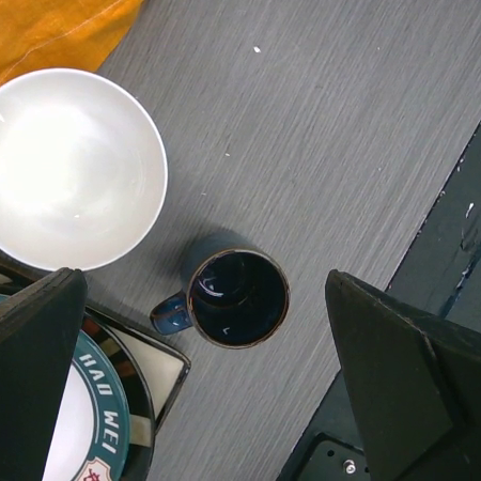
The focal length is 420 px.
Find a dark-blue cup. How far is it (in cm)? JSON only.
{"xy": [232, 298], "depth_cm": 31.0}
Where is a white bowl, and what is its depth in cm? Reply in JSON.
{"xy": [64, 165], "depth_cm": 28.9}
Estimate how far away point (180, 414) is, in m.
0.34
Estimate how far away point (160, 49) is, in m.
0.30
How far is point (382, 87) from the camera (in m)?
0.33
